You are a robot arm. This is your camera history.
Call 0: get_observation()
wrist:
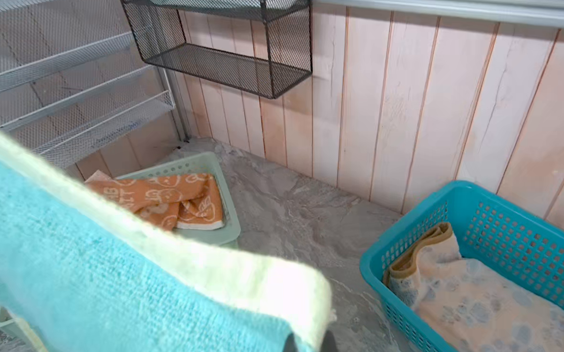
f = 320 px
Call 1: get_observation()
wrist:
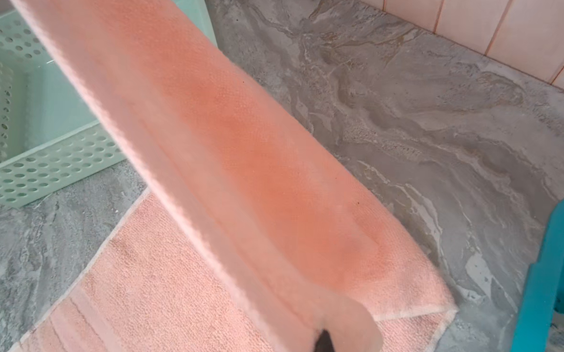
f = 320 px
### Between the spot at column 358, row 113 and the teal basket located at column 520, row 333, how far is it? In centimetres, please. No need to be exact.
About 26 centimetres, straight-line.

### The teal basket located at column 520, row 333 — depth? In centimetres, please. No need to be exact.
Approximately 18 centimetres.

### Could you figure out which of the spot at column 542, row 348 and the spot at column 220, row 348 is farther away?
My answer is the spot at column 220, row 348.

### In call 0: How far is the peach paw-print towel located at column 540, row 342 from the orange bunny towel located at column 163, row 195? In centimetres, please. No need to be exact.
About 63 centimetres apart.

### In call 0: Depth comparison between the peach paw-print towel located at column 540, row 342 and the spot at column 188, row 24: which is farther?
The spot at column 188, row 24 sits farther back.

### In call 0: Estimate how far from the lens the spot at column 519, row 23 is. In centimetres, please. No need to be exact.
The camera is 37 centimetres from the spot at column 519, row 23.

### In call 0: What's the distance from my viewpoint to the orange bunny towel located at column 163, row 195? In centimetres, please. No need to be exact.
Looks like 64 centimetres.

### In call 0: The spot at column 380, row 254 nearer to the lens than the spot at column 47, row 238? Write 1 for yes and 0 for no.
0

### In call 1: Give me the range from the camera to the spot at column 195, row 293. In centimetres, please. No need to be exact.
Maybe 35 centimetres.

